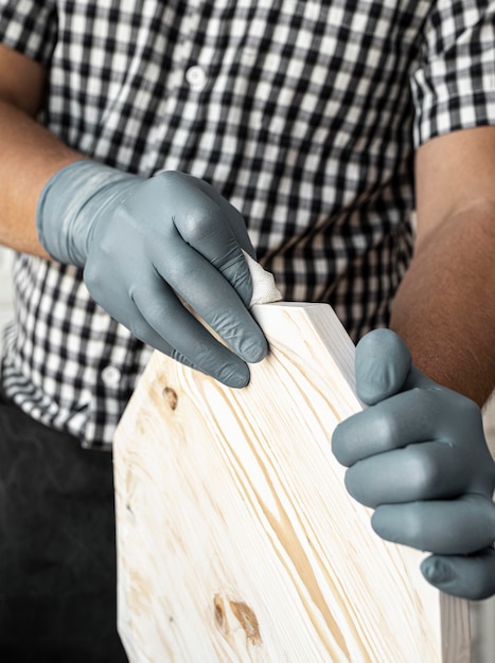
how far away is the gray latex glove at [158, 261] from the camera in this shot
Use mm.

About 783 millimetres from the camera.

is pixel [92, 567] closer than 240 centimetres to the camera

yes

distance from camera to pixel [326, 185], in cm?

Around 108.4 centimetres.

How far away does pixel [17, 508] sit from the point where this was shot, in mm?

Close to 1159 millimetres.

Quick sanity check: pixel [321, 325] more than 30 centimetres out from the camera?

yes

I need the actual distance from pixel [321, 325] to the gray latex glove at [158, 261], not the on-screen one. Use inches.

About 6.1 inches apart.

